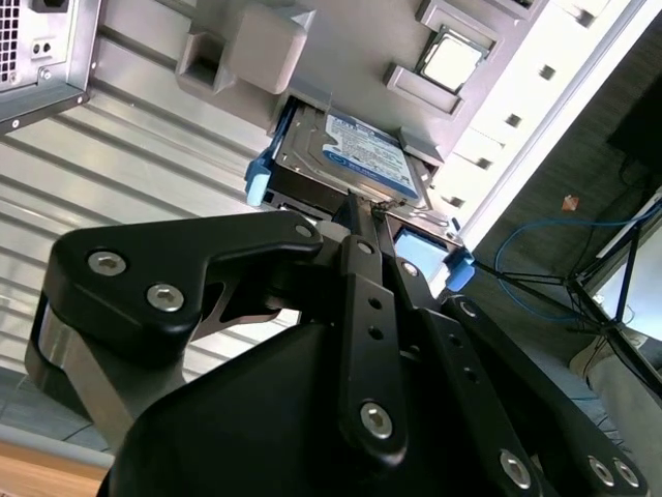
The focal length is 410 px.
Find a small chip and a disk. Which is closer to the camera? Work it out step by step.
Small chip: pixel (452, 62), depth ≈ 28.6 cm
Disk: pixel (357, 155), depth ≈ 23.7 cm
Comparison: 23.7 < 28.6
Closer: disk
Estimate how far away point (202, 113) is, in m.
0.325
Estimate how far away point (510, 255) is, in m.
1.320
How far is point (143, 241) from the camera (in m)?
0.082
